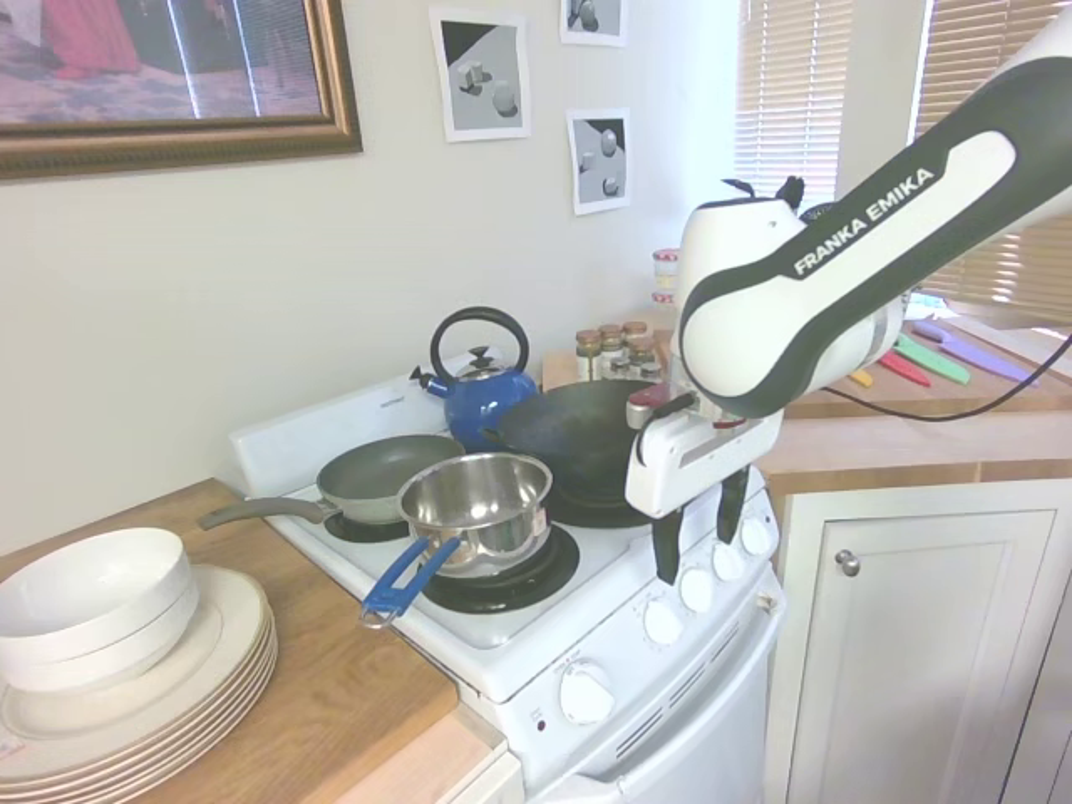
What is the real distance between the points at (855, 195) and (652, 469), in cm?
26.6
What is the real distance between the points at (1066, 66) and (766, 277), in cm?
16.1
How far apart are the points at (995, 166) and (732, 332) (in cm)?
15.4
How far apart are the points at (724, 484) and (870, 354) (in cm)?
23.9
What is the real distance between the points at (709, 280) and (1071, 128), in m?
0.195
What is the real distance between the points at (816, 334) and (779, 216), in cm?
15.1
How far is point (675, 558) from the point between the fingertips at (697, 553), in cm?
5.3
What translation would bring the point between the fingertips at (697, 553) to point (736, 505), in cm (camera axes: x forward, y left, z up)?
-0.1, -3.9, 4.9
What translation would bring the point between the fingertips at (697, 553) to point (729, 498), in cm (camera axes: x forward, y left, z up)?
-0.2, -3.2, 5.6
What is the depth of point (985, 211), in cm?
31.7
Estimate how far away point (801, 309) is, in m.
0.386
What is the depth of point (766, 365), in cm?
40.7
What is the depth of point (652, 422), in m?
0.544
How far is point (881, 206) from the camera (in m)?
0.346
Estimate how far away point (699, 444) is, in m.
0.576
